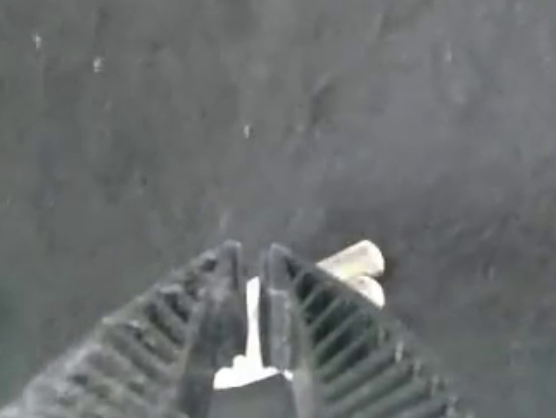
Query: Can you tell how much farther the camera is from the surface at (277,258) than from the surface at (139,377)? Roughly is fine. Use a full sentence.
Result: With the surface at (139,377) set to zero depth, the surface at (277,258) sits at 3cm.
